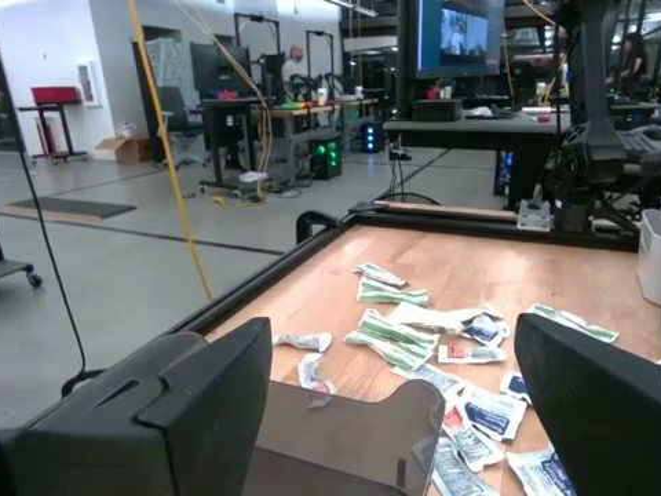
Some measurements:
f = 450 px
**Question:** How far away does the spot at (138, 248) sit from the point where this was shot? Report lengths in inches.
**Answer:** around 123.7 inches

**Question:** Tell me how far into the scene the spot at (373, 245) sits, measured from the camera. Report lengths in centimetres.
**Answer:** around 70.0 centimetres

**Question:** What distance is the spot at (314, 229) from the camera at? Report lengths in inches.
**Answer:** around 30.4 inches

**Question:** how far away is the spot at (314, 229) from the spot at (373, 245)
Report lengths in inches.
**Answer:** around 4.8 inches

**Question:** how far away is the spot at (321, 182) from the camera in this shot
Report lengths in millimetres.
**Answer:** around 4903 millimetres

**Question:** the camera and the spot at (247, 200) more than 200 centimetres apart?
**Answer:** yes

